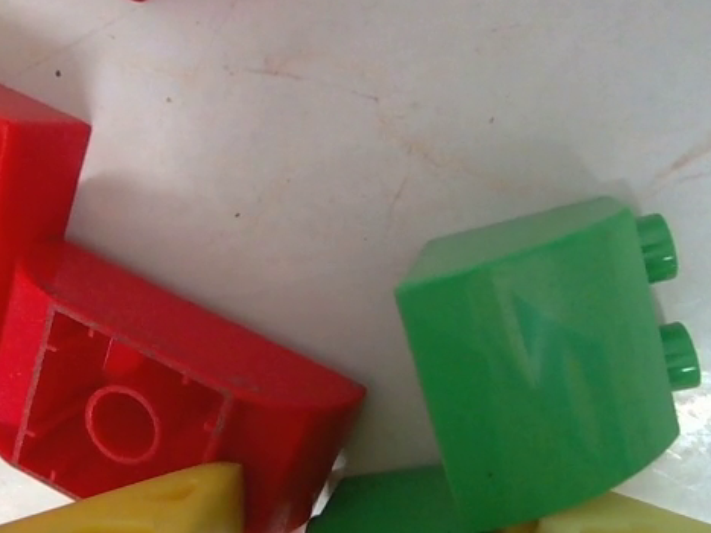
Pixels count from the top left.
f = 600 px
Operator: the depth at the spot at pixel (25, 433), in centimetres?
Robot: Looks like 10 cm.
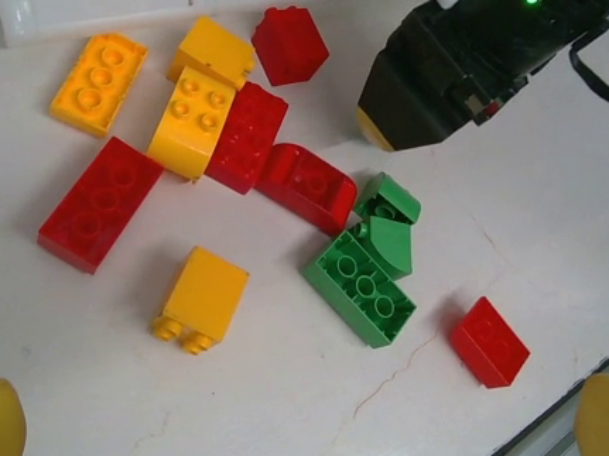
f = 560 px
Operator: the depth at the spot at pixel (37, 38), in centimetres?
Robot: Looks like 28 cm.
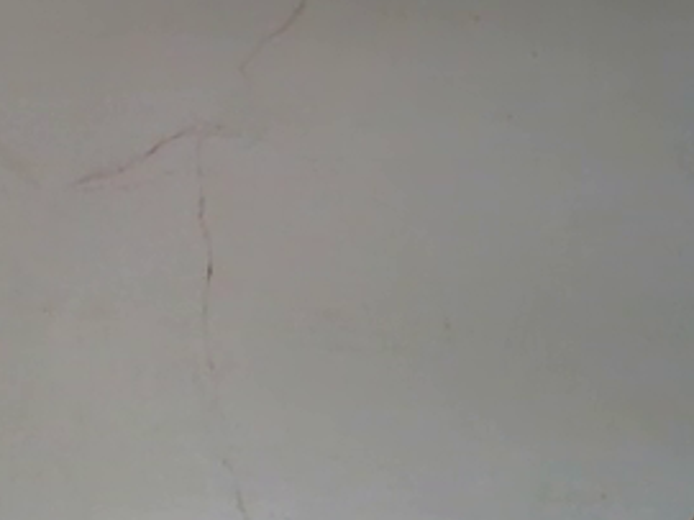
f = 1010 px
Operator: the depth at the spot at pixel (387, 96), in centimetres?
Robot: Looks like 23 cm.
